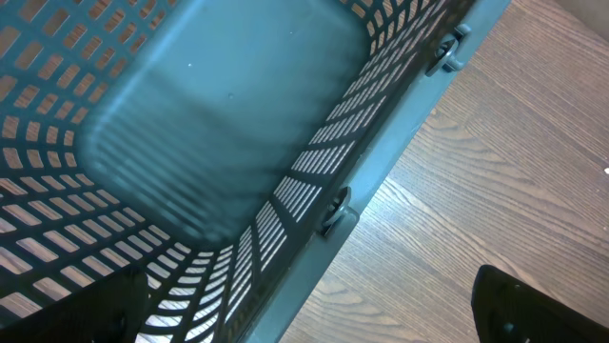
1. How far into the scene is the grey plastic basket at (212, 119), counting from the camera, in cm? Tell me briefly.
Its depth is about 41.2 cm.
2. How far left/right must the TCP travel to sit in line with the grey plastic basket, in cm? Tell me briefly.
Roughly 12.5 cm left.
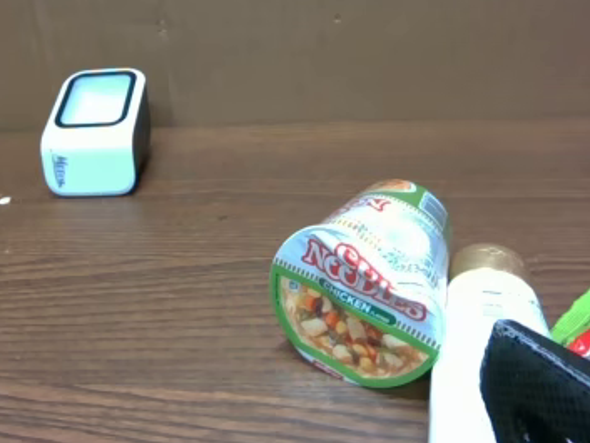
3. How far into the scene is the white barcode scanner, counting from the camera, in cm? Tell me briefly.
Its depth is about 50.3 cm.
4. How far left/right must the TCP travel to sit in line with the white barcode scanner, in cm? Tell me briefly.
Roughly 11.4 cm left.
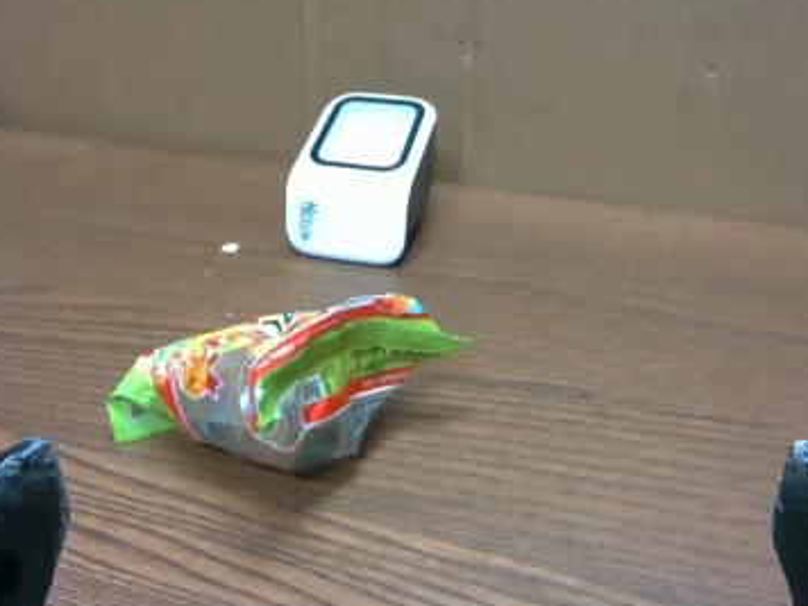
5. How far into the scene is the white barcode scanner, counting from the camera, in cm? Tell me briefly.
Its depth is about 50.6 cm.
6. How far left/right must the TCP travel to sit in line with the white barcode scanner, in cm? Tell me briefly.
Roughly 4.1 cm left.
